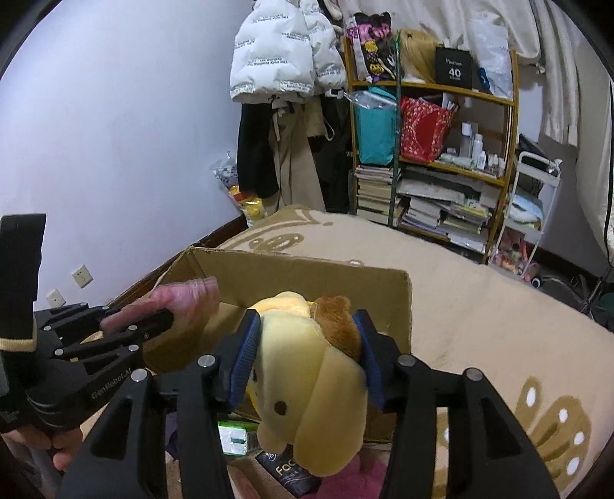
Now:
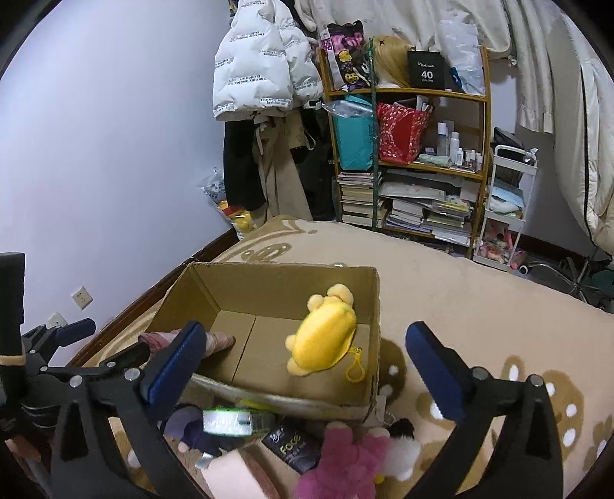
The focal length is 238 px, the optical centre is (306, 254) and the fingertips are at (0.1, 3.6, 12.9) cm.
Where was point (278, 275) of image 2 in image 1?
[290, 269]
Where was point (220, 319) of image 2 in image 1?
[220, 311]
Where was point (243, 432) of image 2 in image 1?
[236, 451]
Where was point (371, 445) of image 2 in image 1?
[379, 474]
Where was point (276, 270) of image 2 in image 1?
[288, 263]
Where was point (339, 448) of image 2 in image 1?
[344, 476]
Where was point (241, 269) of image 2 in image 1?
[247, 259]
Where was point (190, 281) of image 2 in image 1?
[187, 268]
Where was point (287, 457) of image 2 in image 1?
[283, 478]
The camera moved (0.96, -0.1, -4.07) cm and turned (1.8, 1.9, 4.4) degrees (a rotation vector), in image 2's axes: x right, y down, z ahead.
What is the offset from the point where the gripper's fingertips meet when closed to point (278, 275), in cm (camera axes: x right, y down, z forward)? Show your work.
Match in image 1: (290, 269)
Lens distortion: small
Without the rotation = (290, 269) rotated by (-1.8, -1.9, -4.4) degrees = (284, 278)
Parallax in x = 284 − 278 = 6 px, too small to triangulate
Depth by eye ≈ 27.2 cm
Right of the camera = (x − centre x) × depth ÷ focal length = (278 − 306) × 27.2 ÷ 238 = -3.2 cm
Down from the camera = (y − centre y) × depth ÷ focal length = (275 − 254) × 27.2 ÷ 238 = 2.4 cm
From the fingertips = (right, down, depth) − fingertips = (-3.2, 2.4, 27.2) − (0.1, 3.6, 12.9) = (-3.3, -1.2, 14.3) cm
Between the fingers? no
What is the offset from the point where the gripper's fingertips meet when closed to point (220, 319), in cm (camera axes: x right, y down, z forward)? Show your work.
Match in image 1: (220, 311)
Lens distortion: small
Without the rotation = (220, 311) rotated by (-1.8, -1.9, -4.4) degrees = (215, 327)
Parallax in y = 327 − 319 = 8 px, too small to triangulate
Depth by eye ≈ 34.4 cm
Right of the camera ≈ -13.3 cm
Down from the camera ≈ 10.0 cm
From the fingertips = (right, down, depth) − fingertips = (-13.3, 10.0, 34.4) − (0.1, 3.6, 12.9) = (-13.4, 6.4, 21.5) cm
Between the fingers? no
